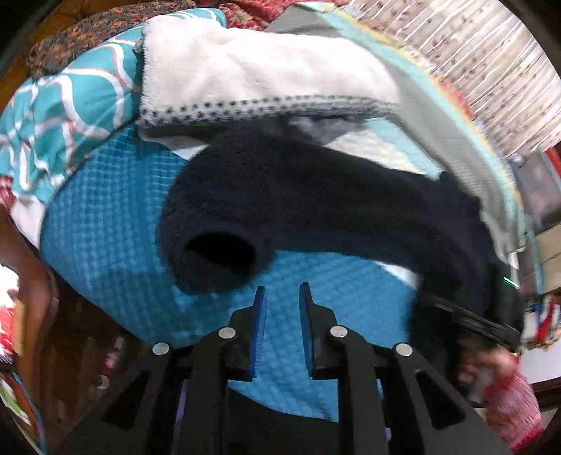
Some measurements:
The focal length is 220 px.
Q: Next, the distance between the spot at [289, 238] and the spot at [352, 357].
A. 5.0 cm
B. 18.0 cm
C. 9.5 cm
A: B
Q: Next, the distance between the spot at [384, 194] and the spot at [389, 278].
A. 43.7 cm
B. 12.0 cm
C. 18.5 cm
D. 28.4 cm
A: B
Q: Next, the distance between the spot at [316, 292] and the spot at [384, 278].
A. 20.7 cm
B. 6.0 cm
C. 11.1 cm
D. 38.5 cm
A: C
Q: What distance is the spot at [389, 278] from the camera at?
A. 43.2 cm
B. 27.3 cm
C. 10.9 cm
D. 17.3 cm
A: B
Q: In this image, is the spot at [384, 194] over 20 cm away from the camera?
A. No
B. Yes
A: B
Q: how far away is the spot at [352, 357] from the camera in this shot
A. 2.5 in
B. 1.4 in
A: A
